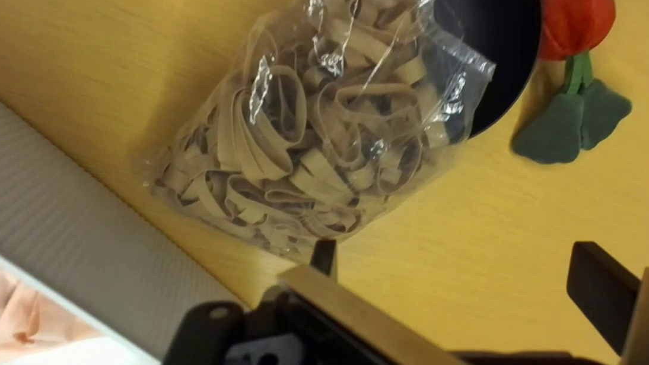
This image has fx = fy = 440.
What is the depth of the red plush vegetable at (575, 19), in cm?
35.3
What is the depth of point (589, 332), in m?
0.603
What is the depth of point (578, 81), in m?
0.405
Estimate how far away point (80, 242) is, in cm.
29.9
